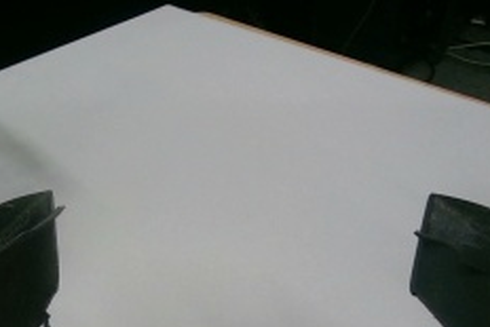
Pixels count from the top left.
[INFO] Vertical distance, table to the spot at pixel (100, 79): 0 mm
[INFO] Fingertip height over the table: 155 mm
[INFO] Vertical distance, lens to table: 235 mm
